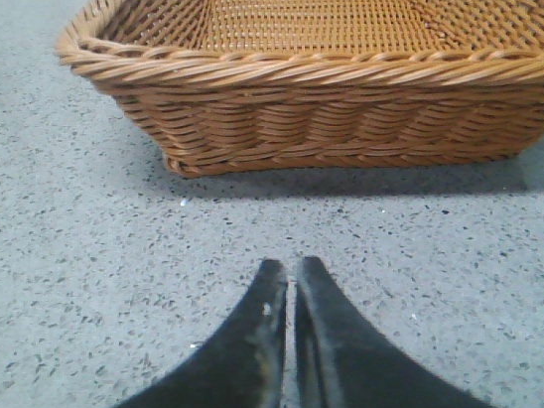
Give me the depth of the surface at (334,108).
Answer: Approx. 18.9 centimeters.
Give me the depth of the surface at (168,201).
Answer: Approx. 21.9 centimeters.
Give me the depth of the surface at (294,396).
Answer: Approx. 14.8 centimeters.
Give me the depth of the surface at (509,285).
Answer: Approx. 17.7 centimeters.
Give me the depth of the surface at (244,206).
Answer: Approx. 21.5 centimeters.
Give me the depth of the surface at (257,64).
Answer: Approx. 16.8 centimeters.
